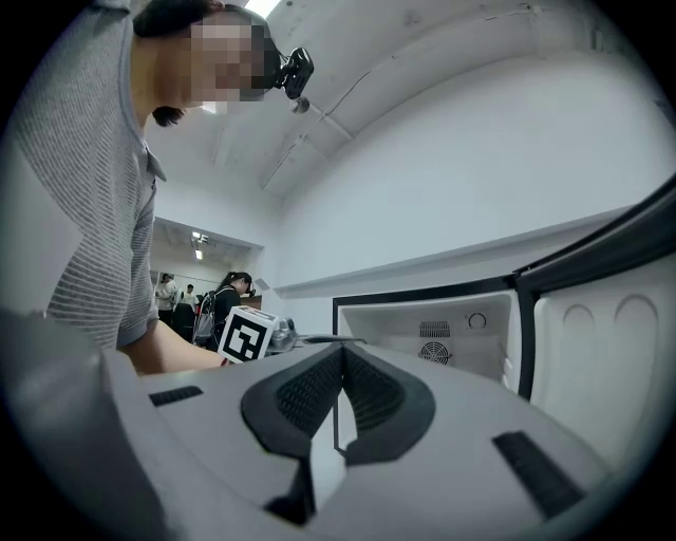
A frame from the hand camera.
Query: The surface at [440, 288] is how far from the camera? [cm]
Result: 24.8 cm.
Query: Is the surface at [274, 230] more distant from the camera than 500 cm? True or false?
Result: False.
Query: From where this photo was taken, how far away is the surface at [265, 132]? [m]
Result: 1.624 m.
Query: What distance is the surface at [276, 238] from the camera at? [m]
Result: 2.478 m.
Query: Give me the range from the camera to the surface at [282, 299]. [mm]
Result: 2258 mm.
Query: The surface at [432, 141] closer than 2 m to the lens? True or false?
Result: True.
